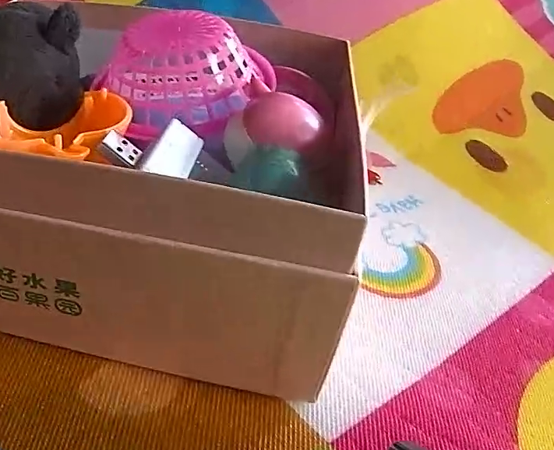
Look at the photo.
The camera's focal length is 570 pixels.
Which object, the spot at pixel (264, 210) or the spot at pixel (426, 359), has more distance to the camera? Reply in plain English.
The more distant is the spot at pixel (426, 359).
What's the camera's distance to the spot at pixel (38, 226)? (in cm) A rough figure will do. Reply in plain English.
It's roughly 15 cm from the lens.
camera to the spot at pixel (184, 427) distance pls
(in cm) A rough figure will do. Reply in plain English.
It's roughly 16 cm from the lens.
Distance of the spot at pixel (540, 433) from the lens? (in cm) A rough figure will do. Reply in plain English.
19 cm or so.
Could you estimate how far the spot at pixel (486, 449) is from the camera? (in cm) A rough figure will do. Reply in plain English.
Roughly 18 cm from the viewpoint.
